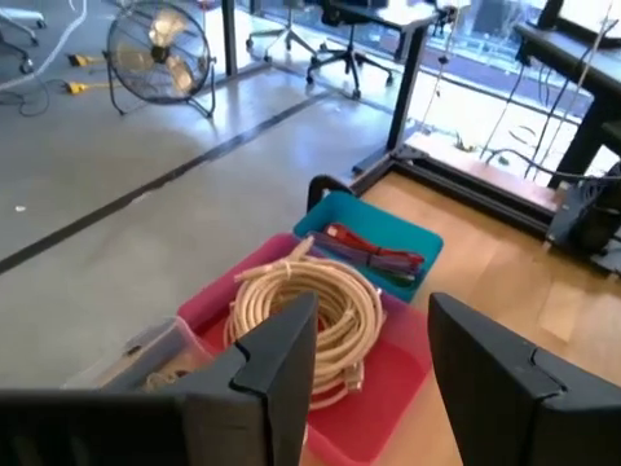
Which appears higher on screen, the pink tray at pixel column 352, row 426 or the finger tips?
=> the finger tips
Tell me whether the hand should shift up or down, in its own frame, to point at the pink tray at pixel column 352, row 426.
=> down
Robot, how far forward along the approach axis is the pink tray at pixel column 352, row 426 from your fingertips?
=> about 252 millimetres
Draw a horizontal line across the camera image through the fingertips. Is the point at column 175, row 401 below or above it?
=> below
